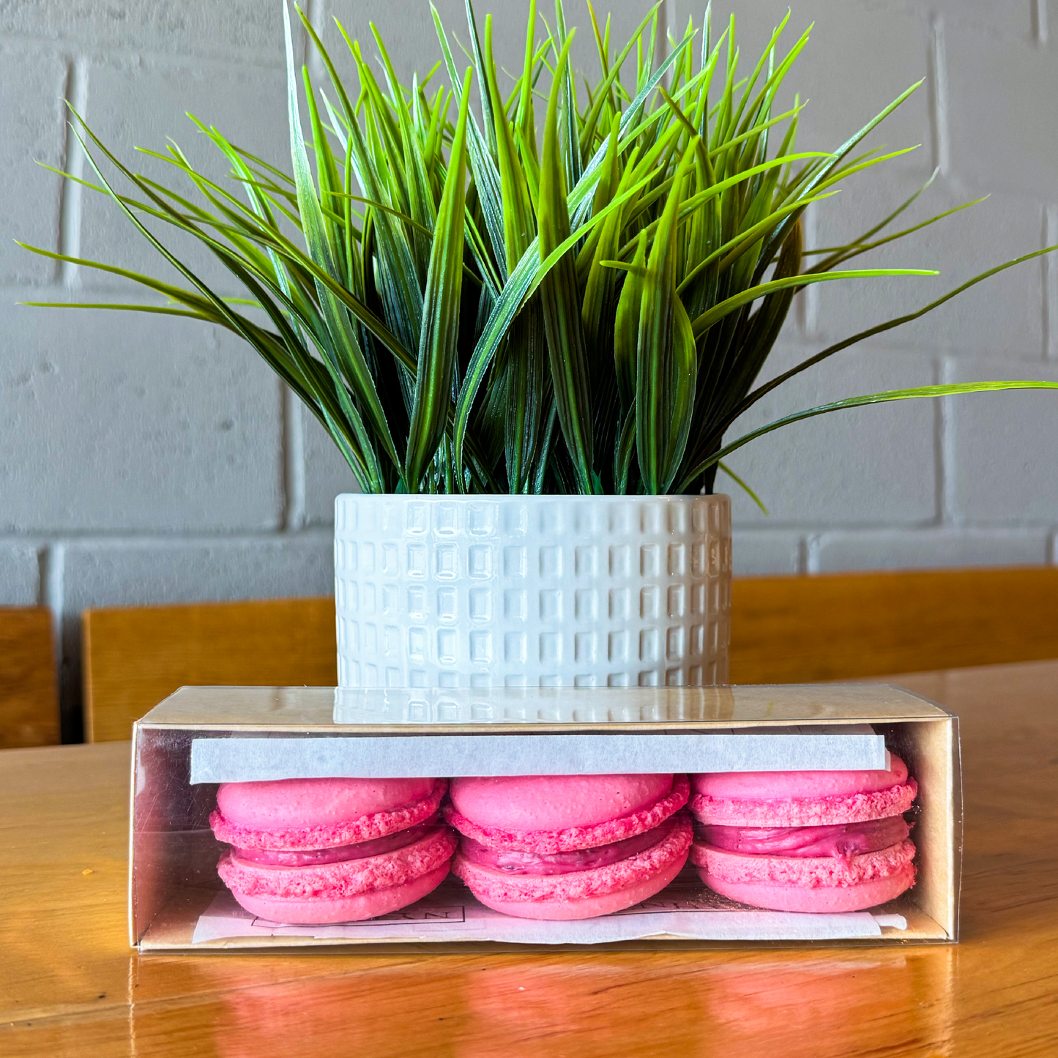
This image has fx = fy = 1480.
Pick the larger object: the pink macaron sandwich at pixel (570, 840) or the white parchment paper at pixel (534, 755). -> white parchment paper
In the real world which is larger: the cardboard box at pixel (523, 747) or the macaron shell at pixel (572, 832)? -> cardboard box
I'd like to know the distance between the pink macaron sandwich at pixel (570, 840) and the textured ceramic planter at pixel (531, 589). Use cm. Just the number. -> 6.7
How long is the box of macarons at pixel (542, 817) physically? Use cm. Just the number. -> 17.2
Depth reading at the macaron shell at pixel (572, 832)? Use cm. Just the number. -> 30.9
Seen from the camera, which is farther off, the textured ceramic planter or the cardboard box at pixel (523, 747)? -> textured ceramic planter
